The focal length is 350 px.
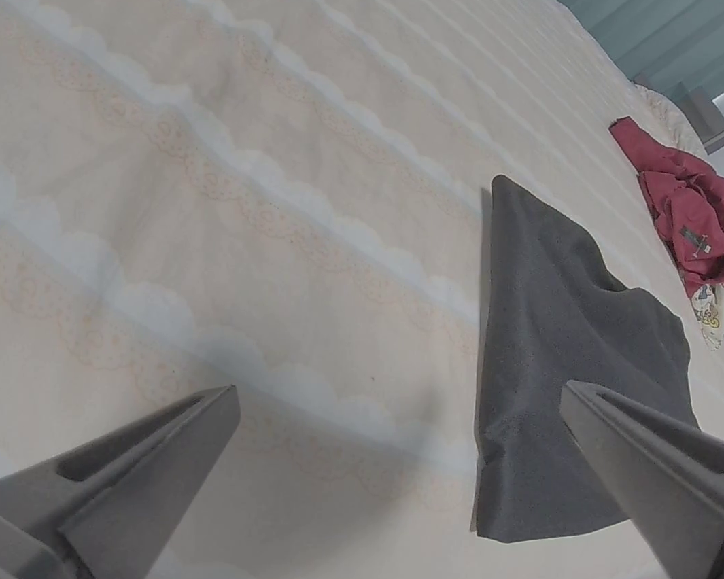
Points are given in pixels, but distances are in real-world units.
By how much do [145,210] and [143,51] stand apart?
0.09m

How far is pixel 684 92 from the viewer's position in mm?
1093

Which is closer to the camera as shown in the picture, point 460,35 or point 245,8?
point 245,8

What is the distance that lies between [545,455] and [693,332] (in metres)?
0.46

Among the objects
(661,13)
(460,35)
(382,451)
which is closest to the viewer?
(382,451)

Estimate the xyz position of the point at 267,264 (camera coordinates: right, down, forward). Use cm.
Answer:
(-3.7, -0.9, 13.9)

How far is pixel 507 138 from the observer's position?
26.8 centimetres

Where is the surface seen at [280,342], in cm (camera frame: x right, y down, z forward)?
(-3.0, 2.0, 13.2)

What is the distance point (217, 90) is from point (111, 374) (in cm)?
13.1

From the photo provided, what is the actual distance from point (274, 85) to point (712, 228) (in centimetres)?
59.7

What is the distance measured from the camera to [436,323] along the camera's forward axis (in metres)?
0.17

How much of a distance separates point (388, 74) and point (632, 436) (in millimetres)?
241

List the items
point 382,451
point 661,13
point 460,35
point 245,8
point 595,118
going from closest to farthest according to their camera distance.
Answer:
point 382,451, point 245,8, point 460,35, point 595,118, point 661,13

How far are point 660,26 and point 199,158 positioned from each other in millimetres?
1870

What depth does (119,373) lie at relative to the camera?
102 mm

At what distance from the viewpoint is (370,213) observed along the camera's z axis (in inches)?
6.79

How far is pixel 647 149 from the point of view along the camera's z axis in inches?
17.38

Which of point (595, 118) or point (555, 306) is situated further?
point (595, 118)

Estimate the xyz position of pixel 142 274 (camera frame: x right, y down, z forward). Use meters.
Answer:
(-0.076, -0.003, 0.114)

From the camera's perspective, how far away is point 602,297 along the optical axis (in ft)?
0.72

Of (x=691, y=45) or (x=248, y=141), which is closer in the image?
(x=248, y=141)

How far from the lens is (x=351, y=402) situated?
0.14m

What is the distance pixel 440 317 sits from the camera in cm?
17.4
